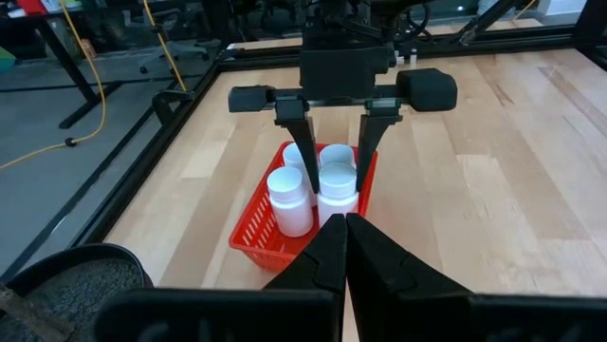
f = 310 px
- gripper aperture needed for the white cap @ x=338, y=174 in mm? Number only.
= 32
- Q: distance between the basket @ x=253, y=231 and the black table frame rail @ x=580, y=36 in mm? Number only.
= 698
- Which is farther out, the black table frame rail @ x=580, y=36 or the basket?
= black table frame rail
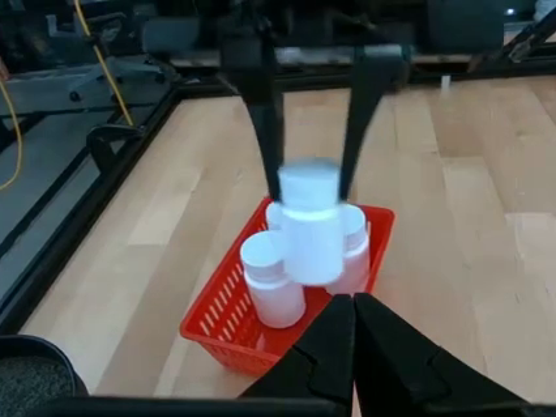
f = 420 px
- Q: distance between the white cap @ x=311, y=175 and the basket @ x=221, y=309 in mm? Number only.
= 129
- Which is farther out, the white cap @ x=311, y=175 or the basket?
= basket
